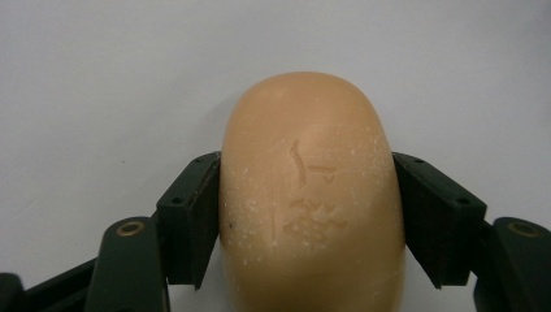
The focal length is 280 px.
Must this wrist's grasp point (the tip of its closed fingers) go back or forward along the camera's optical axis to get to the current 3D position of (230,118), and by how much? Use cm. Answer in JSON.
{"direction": "back", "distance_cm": 2.2}

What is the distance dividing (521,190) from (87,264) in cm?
15.3

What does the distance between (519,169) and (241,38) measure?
13.9cm

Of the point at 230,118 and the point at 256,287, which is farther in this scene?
the point at 230,118

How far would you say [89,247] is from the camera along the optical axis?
10.7cm

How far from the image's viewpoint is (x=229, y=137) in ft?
0.287

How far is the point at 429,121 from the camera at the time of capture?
126mm

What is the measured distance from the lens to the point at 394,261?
7.6 cm

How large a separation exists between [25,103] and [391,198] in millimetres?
160

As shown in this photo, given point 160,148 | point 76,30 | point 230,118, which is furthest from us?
point 76,30

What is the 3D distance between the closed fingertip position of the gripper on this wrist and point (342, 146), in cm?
3.7

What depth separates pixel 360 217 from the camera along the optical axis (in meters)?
0.073

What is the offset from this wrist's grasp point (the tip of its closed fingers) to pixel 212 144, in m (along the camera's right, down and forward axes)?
(-0.037, -0.012, 0.008)

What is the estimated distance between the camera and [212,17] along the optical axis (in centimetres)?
14.6

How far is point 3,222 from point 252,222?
108 millimetres

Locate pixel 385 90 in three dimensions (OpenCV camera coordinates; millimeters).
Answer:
(51, -31, 131)

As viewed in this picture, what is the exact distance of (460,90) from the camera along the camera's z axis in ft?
0.431

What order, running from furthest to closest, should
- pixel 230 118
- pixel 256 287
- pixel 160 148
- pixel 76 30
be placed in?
pixel 76 30
pixel 160 148
pixel 230 118
pixel 256 287

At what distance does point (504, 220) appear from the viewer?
0.214ft

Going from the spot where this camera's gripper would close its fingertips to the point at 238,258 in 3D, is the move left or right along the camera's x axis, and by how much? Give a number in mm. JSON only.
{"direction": "left", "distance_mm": 19}

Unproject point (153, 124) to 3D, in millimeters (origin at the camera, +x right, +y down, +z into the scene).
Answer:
(-54, -14, 125)

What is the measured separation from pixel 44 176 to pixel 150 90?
0.184 feet

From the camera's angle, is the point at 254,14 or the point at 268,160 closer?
the point at 268,160

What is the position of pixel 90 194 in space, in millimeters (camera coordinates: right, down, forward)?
(-76, 16, 114)

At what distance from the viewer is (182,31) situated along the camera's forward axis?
0.468 ft

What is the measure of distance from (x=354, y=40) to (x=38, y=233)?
162 mm

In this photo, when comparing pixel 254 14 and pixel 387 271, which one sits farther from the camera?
pixel 254 14
